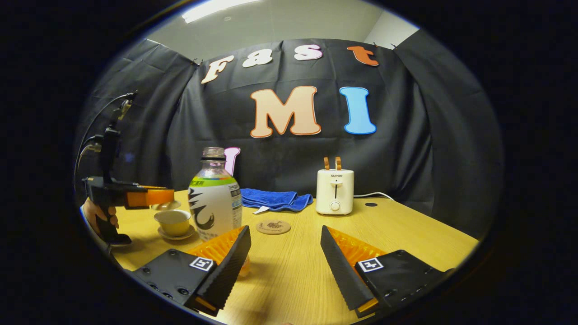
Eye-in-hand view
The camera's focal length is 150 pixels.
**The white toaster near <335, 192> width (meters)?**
It measures about 0.124m.

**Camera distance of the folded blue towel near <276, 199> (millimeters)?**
Roughly 630mm.

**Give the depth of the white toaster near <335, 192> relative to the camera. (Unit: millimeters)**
Depth: 449mm.

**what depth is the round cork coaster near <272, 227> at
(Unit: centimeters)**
37.9cm or so.

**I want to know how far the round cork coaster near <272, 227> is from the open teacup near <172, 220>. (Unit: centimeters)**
About 26.9cm apart.

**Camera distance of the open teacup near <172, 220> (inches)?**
Estimated at 7.8in.

